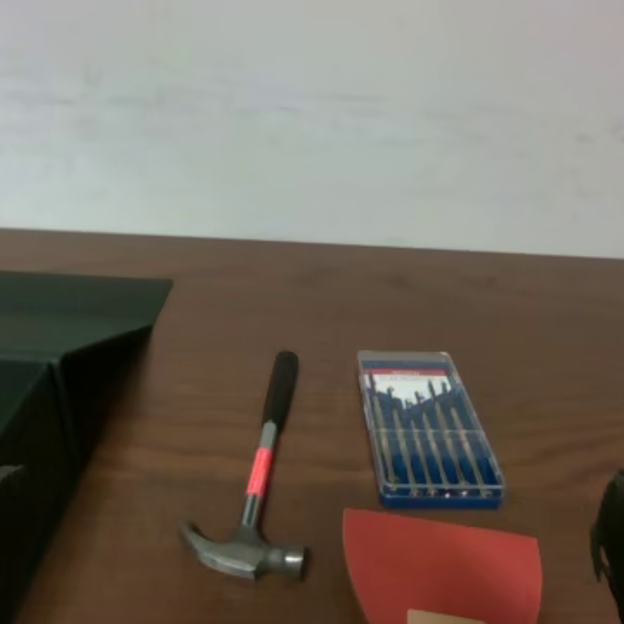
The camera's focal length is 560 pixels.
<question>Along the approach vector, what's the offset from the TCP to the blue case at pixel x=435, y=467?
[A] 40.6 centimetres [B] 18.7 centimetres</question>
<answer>B</answer>
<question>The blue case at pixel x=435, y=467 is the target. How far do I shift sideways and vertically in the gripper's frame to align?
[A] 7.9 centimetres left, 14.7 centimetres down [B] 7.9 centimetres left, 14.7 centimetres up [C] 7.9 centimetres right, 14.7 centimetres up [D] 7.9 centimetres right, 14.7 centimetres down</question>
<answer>D</answer>
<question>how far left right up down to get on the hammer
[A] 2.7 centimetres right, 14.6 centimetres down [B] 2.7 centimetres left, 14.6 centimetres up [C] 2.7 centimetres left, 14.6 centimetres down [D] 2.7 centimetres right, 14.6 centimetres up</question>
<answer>C</answer>
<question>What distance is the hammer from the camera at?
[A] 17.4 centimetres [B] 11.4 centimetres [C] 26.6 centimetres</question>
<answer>C</answer>
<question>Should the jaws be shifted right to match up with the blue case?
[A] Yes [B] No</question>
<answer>A</answer>
